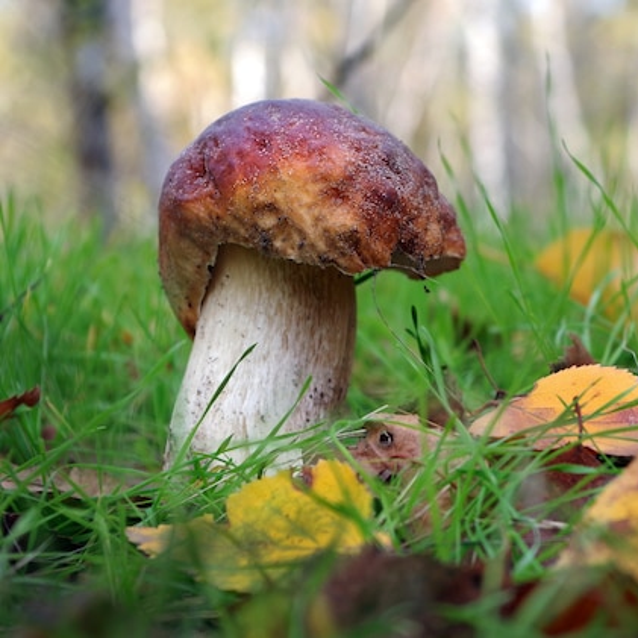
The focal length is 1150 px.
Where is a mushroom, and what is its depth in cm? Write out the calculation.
Position in the image: (284, 264)
Endpoints: (202, 452), (350, 112)
Apparent span = √((350 − 202)² + (452 − 112)²) = 371 px
Physical span ≈ 10.6 cm
Depth = focal length × physical span ÷ apparent span = 1150 × 10.6 ÷ 371 = 32.9 cm
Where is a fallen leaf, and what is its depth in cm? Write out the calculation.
Position in the image: (268, 528)
Endpoints: (144, 552), (372, 497)
Apparent span = √((372 − 144)² + (552 − 497)²) = 235 px
Physical span ≈ 5.1 cm
Depth = focal length × physical span ÷ apparent span = 1150 × 5.1 ÷ 235 = 25.0 cm
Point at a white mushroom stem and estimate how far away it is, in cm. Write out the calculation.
Position in the image: (276, 361)
Endpoints: (167, 467), (317, 267)
Apparent span = √((317 − 167)² + (467 − 267)²) = 250 px
Physical span ≈ 7.6 cm
Depth = focal length × physical span ÷ apparent span = 1150 × 7.6 ÷ 250 = 35.0 cm
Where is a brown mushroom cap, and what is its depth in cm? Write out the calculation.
Position in the image: (299, 200)
Endpoints: (159, 203), (441, 197)
Apparent span = √((441 − 159)² + (203 − 197)²) = 282 px
Physical span ≈ 7.8 cm
Depth = focal length × physical span ÷ apparent span = 1150 × 7.8 ÷ 282 = 31.8 cm
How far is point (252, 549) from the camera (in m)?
0.250
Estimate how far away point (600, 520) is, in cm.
23.9
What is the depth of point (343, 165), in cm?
31.5
